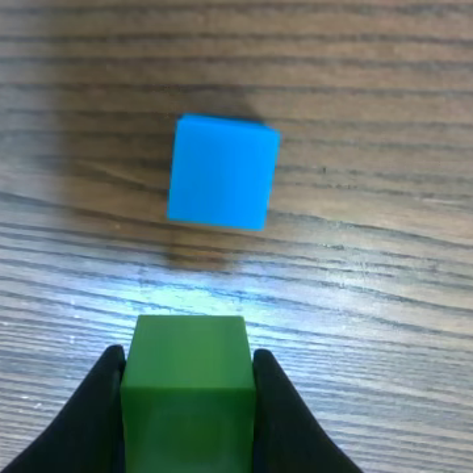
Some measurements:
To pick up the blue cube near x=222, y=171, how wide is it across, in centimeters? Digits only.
2.6
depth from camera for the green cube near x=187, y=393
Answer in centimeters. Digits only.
7.8
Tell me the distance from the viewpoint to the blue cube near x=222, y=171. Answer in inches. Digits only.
4.3
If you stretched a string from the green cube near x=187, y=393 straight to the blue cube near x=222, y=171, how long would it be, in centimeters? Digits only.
5.6
